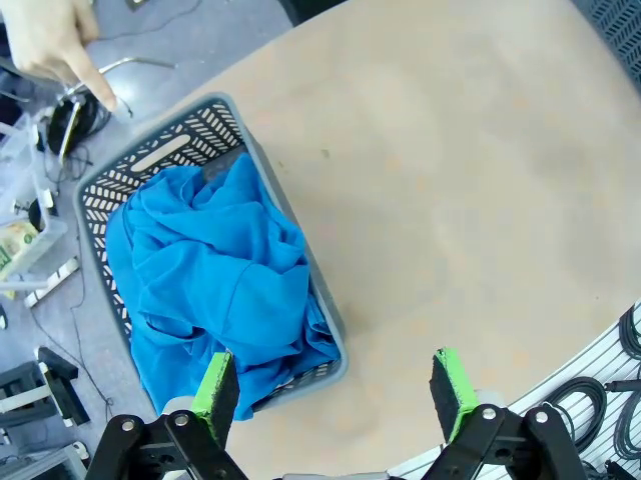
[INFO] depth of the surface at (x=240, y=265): 29 centimeters
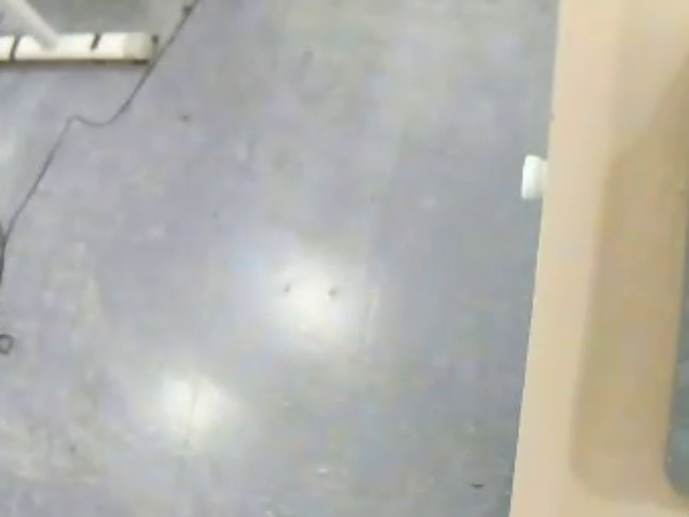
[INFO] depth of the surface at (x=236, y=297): 134 centimeters
